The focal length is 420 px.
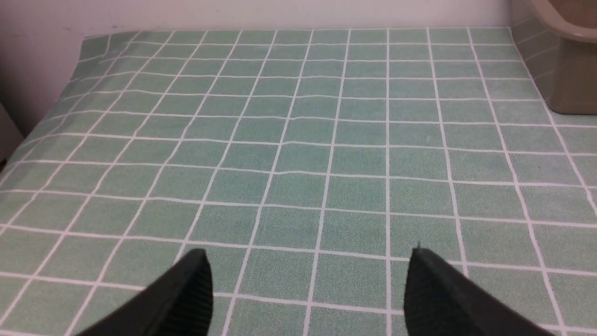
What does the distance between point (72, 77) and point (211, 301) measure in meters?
0.474

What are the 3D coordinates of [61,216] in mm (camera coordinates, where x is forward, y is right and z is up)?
(323, -183, -33)

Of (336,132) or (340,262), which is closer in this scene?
(340,262)

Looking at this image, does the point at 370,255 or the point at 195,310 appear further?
the point at 370,255

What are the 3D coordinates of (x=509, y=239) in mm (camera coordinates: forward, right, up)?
(284, 140, -44)

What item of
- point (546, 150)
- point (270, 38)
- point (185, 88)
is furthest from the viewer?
point (270, 38)

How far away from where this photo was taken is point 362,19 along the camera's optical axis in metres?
0.565

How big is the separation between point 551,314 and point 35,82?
743mm

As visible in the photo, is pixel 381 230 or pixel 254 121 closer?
pixel 381 230

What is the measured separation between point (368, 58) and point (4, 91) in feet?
1.953

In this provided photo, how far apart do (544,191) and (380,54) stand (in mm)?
246

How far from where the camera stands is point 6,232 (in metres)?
0.314

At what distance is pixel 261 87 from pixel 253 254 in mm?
222

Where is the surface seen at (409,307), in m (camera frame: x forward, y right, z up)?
(0.116, 0.030, -0.037)

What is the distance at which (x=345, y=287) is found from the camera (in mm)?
263

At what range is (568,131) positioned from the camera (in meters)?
0.364

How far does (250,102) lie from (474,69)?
0.786 ft

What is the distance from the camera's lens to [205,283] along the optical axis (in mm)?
108

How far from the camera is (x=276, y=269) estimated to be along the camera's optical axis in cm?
27.6

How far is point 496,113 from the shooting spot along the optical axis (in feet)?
1.283

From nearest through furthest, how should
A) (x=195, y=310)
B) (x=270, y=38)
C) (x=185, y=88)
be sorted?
(x=195, y=310), (x=185, y=88), (x=270, y=38)

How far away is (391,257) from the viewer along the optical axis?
278 millimetres

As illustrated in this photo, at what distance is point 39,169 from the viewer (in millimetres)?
367
